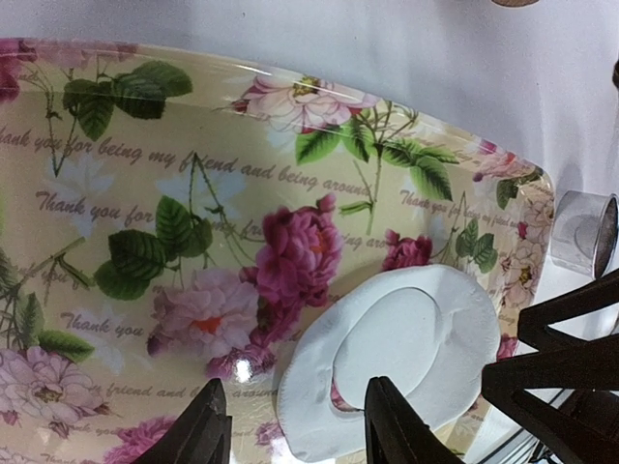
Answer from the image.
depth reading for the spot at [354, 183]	4 inches.
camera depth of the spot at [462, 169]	5 inches.
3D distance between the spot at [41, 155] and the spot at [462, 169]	6 inches.
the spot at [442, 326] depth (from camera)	5 inches.
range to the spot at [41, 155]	3 inches.
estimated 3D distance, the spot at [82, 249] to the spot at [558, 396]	18 inches.
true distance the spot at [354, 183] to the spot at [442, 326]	3 inches.
